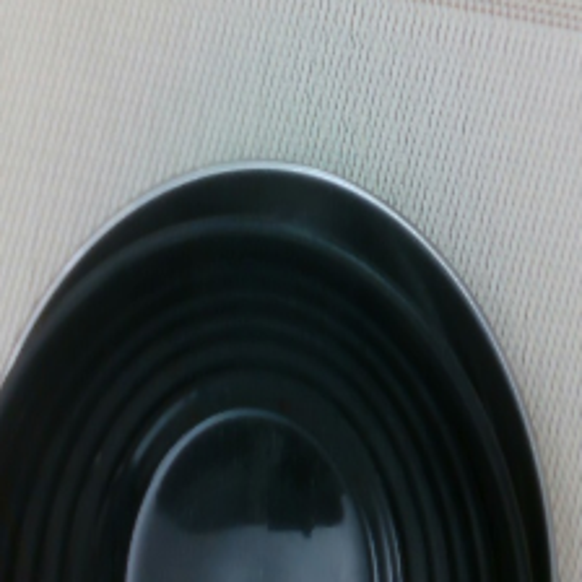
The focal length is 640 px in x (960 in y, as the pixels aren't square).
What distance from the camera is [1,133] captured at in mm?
168

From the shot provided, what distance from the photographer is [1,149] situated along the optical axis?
169 mm

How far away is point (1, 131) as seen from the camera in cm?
16.8
